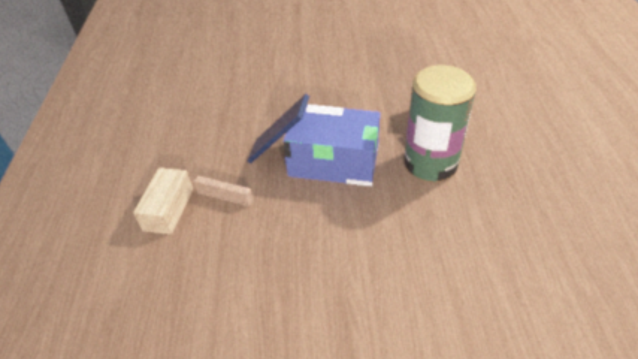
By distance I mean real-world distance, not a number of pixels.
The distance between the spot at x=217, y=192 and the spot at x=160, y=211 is 7 cm.
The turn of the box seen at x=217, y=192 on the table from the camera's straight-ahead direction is 67°.
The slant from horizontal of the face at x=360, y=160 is 90°.
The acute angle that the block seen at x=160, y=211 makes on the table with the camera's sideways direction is 80°.
